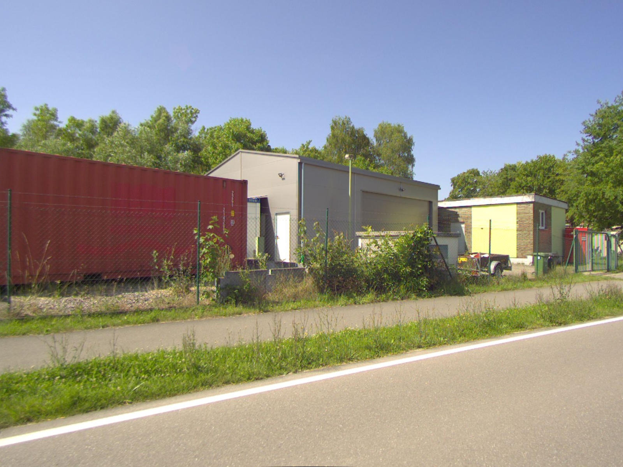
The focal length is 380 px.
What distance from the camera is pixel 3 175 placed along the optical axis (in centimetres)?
741

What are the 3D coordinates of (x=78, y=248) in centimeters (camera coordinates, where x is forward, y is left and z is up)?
(830, 504, -32)

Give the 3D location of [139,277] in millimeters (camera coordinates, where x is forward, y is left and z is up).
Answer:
(9453, 4255, -1050)

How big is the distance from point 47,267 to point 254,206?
403 inches

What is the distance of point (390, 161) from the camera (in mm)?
53785

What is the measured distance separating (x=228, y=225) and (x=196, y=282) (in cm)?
220

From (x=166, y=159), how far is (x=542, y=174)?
173 feet

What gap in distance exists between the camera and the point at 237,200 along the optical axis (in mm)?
11130

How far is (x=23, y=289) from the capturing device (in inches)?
301

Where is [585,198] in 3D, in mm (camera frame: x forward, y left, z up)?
(33095, -23588, 2909)

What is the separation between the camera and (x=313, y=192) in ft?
56.2

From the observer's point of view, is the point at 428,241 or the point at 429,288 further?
the point at 428,241

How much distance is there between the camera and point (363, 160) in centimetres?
4911

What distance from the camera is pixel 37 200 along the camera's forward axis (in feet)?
25.5

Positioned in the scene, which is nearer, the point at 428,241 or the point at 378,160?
the point at 428,241

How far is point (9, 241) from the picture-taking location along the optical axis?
747 cm

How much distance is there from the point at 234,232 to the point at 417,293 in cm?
530

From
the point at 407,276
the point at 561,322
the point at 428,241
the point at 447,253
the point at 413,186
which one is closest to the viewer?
the point at 561,322

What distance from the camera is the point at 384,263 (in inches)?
402

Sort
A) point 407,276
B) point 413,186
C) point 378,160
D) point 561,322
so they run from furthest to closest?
point 378,160 > point 413,186 > point 407,276 > point 561,322

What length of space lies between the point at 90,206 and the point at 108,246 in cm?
94

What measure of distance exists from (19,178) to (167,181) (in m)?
3.00

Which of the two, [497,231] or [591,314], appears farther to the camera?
[497,231]
